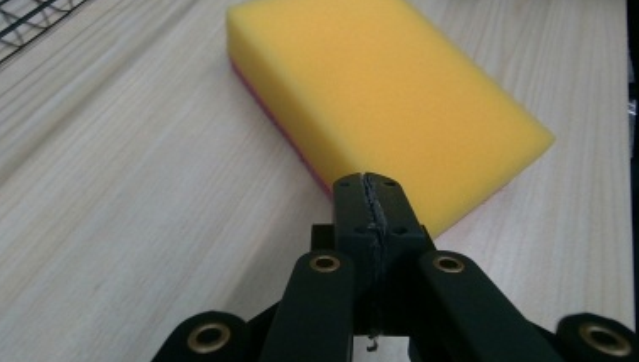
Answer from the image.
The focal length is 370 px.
The z-distance from the camera to the sponge at <387, 95> is 14 cm.
The estimated depth of point <524, 132> from the camera is 14 cm.
From the look of it, point <229, 49> is 16 cm from the camera.
The photo places point <83, 200> at a depth of 13 cm.
From the viewpoint of this photo, point <240, 10> is 15 cm away.
